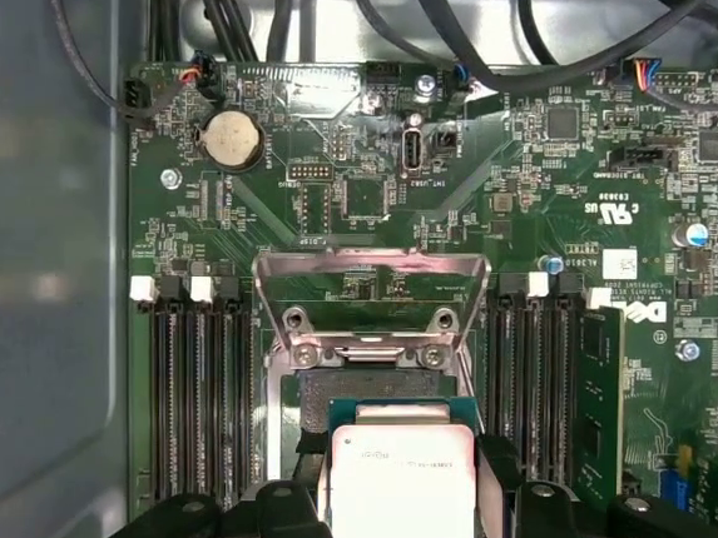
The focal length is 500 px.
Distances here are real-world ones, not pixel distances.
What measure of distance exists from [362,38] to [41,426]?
17.7cm

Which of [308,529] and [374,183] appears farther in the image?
[374,183]

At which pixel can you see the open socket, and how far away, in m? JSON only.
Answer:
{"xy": [352, 388], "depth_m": 0.183}

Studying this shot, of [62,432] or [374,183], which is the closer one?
[62,432]

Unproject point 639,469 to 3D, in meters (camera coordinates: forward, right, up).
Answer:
(0.188, 0.109, -0.078)

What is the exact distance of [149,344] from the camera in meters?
0.188

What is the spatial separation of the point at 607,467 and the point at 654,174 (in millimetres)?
109

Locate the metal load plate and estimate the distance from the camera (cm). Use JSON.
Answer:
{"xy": [372, 284], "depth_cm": 18.8}

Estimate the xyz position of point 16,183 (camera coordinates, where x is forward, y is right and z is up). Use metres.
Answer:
(0.134, -0.092, 0.023)

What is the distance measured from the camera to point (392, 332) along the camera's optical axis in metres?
0.188

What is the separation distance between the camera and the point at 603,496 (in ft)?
0.532

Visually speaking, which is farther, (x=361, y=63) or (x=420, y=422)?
(x=361, y=63)

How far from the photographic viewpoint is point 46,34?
0.145m

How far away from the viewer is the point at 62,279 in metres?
0.155

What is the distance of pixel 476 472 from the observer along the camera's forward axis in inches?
5.71

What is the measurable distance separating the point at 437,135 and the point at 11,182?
0.430 feet

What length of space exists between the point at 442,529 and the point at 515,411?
0.185 ft

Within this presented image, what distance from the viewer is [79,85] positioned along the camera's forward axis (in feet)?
0.530

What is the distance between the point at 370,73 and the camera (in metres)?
0.184

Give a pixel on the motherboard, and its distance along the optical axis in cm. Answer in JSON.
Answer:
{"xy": [476, 207], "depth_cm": 18.7}

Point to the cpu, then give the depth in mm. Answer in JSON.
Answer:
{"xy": [401, 474], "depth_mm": 147}
